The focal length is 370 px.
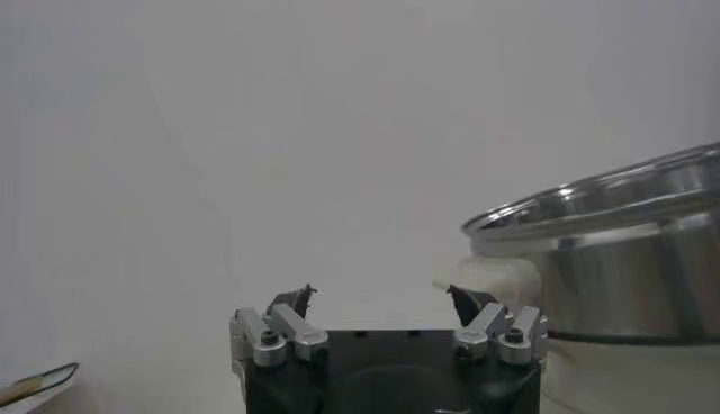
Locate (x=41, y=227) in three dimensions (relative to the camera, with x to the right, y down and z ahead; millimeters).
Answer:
(-448, 21, 516)

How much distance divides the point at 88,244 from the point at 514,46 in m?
0.781

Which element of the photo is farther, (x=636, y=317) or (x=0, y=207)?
(x=0, y=207)

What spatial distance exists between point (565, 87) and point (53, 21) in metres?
0.850

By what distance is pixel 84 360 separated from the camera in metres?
0.519

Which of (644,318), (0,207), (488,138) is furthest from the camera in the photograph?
(488,138)

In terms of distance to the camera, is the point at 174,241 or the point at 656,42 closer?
the point at 174,241

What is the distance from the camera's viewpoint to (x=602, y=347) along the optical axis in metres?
0.199

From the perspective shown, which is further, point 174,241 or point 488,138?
point 488,138

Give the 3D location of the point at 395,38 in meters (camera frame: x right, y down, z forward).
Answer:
(0.061, -0.301, 0.639)

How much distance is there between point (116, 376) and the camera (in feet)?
1.730

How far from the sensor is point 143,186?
1.790 ft

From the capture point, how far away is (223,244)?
0.568 metres

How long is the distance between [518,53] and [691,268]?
0.628 meters

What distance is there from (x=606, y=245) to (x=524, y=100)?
1.912ft

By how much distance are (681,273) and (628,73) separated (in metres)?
0.748

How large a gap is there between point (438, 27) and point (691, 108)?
1.838 feet

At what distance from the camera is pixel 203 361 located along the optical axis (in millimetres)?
554

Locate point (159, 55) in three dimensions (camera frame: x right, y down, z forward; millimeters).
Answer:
(-302, -236, 554)

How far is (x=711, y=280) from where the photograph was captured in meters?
0.167

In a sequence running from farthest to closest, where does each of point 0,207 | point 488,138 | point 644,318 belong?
point 488,138 → point 0,207 → point 644,318

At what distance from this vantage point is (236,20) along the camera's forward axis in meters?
0.577

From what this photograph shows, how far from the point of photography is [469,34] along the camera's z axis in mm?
668
